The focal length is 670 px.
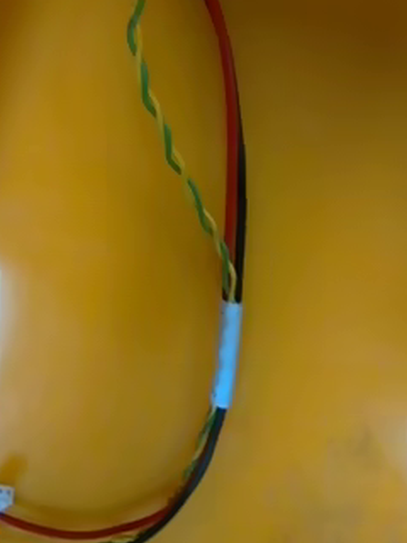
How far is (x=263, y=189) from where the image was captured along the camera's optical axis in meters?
0.13

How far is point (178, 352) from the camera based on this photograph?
0.478 feet

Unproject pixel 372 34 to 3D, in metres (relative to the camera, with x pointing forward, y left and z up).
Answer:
(0.124, -0.031, 0.044)

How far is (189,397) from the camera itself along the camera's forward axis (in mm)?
150

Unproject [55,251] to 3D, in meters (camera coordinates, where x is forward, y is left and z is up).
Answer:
(0.135, 0.030, 0.004)

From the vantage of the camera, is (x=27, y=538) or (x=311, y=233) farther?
(x=27, y=538)

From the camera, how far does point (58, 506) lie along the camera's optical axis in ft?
0.52

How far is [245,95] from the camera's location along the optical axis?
0.13m

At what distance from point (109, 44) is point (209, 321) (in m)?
0.06

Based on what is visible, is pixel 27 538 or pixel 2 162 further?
pixel 27 538

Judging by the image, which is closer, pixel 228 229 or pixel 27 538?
pixel 228 229

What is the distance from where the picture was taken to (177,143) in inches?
5.08

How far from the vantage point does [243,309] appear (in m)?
0.14

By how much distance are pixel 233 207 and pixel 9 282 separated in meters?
0.05

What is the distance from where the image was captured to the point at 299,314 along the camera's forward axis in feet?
0.47

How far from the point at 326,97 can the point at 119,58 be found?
0.131 feet

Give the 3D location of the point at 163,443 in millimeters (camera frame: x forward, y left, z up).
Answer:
(154, 9, -39)

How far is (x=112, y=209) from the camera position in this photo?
0.436ft

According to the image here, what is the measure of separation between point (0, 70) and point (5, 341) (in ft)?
0.18

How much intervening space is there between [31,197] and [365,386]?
0.08 metres
